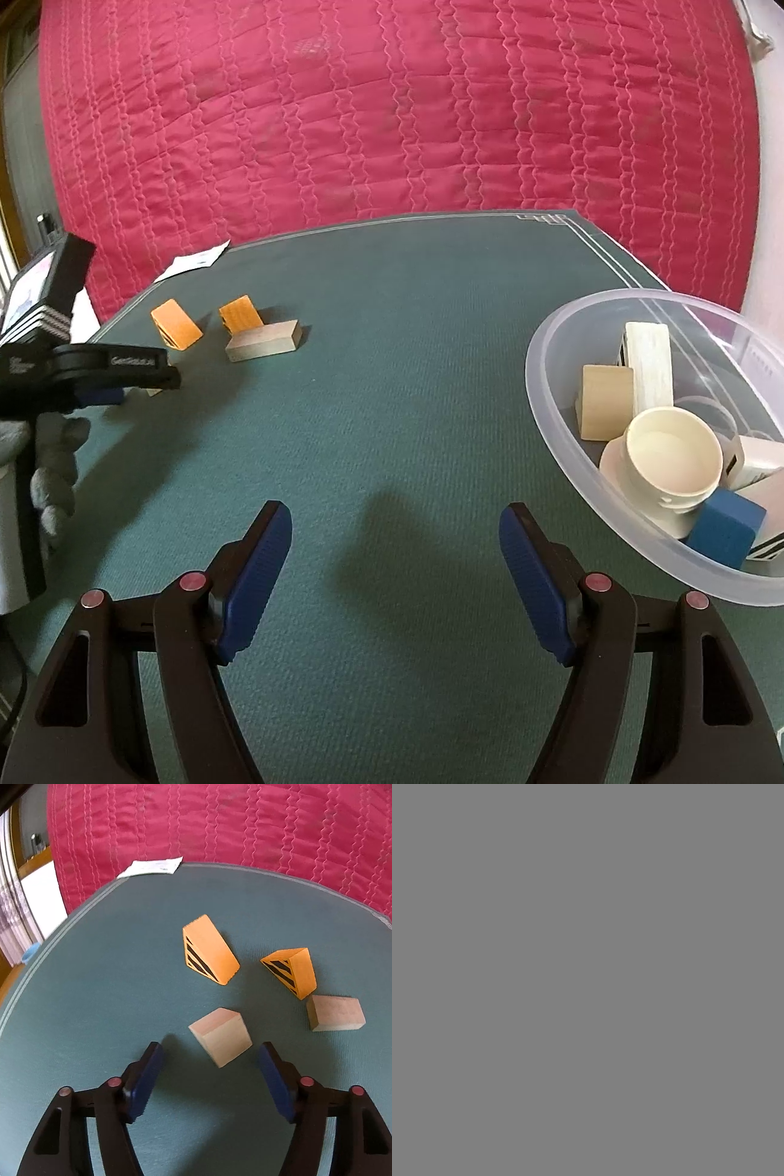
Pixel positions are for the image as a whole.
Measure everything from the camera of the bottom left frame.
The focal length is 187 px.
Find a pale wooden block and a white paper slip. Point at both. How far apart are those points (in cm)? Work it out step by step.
Pale wooden block: at (220, 1037), depth ≈ 11.4 cm
White paper slip: at (153, 866), depth ≈ 35.5 cm
Difference in the image plane ≈ 36.9 cm
Depth difference = 35.5 - 11.4 = 24.1 cm
Distance = √(difference in the image plane² + depth difference²) = √(36.9² + 24.1²) = 44.1 cm
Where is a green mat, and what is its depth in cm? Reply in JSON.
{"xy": [90, 995], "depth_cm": 15.1}
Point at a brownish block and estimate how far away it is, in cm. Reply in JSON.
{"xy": [336, 1013], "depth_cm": 13.1}
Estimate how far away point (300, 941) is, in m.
0.206
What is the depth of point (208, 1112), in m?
0.103
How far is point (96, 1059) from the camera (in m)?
0.117
